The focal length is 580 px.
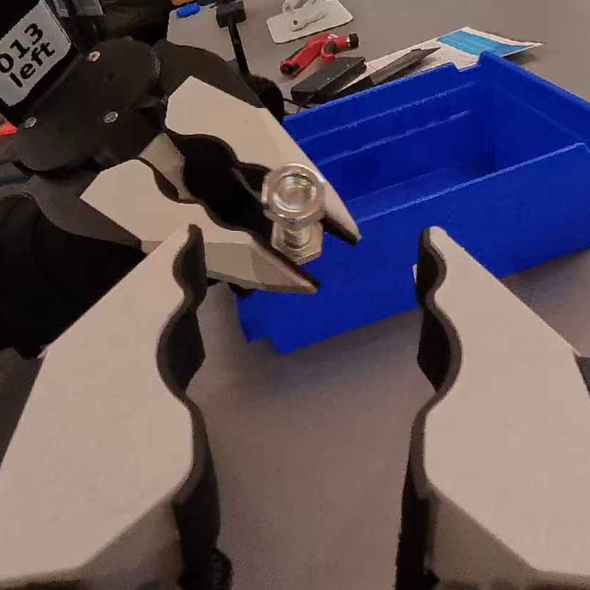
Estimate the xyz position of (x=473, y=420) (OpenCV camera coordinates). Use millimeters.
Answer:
(25, 17, 80)

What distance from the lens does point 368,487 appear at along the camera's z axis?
1.127 feet

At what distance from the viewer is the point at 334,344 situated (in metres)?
0.443

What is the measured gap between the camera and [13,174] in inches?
117.01

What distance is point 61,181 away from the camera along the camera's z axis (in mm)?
233

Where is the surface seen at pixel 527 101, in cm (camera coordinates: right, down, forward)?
(20.1, -16.7, 48.4)

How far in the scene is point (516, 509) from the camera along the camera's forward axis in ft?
0.224

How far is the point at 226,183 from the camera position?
24.8cm

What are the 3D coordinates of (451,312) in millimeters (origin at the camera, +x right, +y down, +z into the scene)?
(28, 3, 101)

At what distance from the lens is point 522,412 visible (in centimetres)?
8.1

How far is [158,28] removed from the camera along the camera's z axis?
1963 millimetres

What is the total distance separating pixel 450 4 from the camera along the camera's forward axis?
106.4 centimetres
